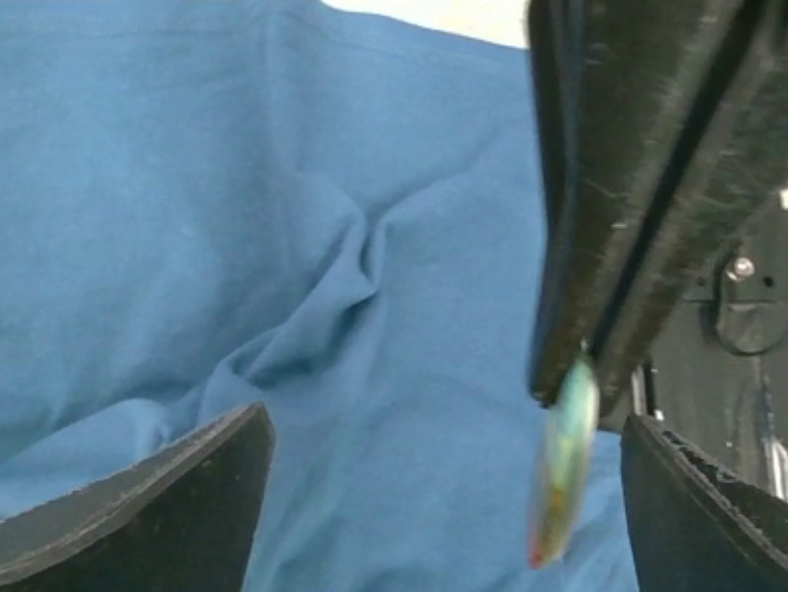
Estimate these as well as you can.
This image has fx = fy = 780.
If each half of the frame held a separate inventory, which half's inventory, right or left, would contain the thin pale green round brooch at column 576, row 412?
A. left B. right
B
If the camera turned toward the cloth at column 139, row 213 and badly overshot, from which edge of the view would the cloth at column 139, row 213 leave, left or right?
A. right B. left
A
